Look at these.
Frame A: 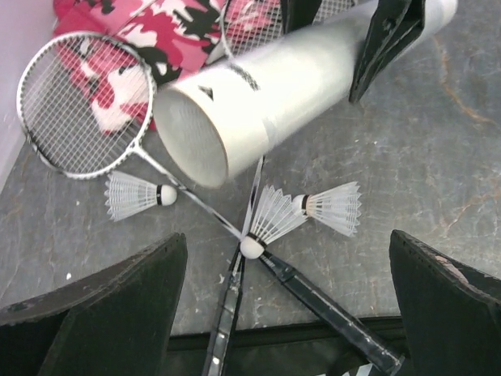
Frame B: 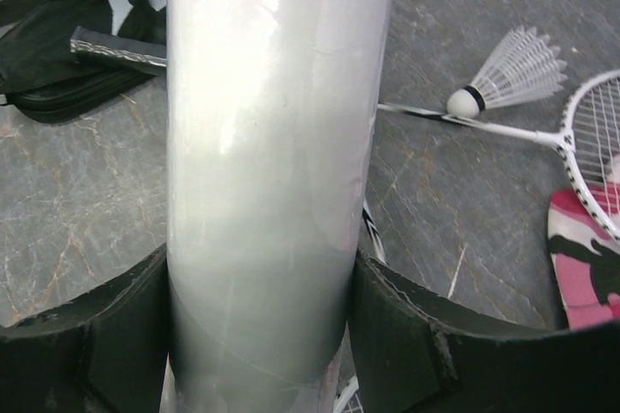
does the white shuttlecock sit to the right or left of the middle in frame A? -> left
